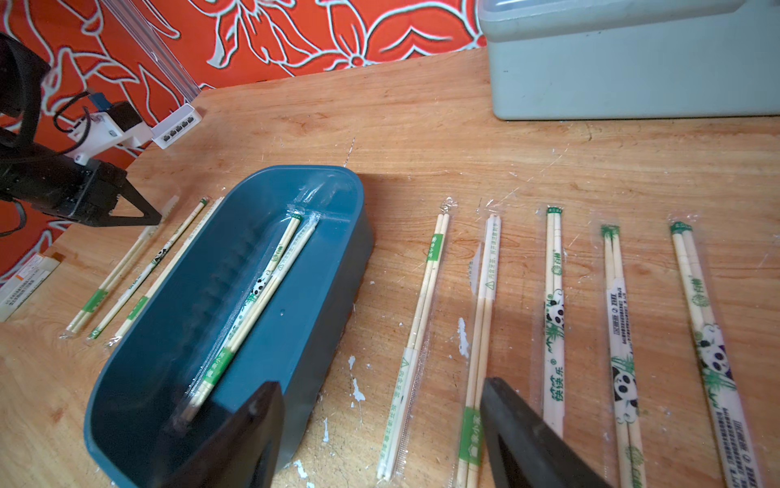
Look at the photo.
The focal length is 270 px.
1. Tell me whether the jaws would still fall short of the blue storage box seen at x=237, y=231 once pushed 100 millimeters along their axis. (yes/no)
yes
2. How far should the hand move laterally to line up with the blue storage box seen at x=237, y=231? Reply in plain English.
Probably 160 millimeters left.
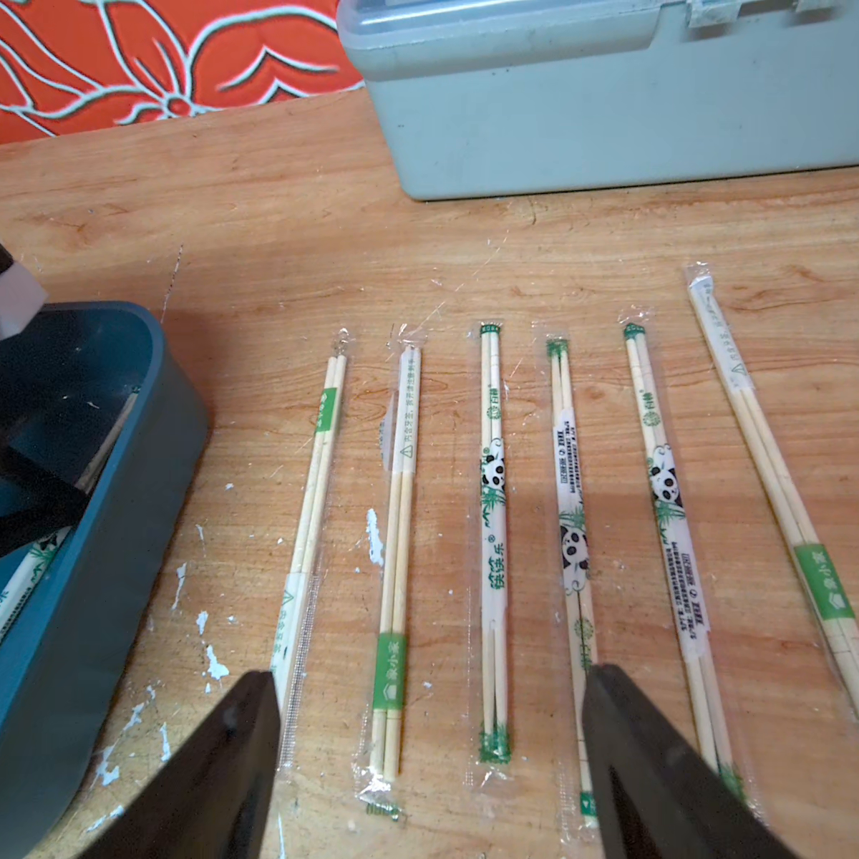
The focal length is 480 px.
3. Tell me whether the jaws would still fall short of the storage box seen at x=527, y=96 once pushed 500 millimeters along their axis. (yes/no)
no
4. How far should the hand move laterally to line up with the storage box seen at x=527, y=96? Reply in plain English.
Probably 54 millimeters right.
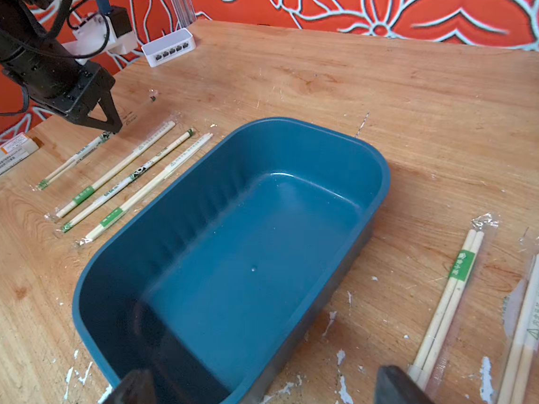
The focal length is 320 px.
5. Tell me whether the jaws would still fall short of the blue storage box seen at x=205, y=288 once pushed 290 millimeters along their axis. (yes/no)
no
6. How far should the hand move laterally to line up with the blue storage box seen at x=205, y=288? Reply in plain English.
Probably 54 millimeters left.
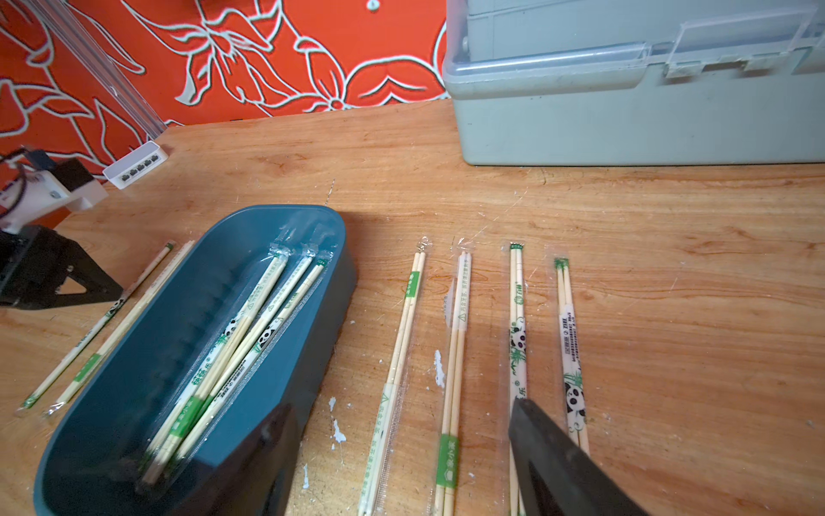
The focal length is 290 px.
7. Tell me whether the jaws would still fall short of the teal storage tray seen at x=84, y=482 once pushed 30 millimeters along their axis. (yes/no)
yes
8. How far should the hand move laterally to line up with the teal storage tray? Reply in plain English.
Probably 229 millimeters left.
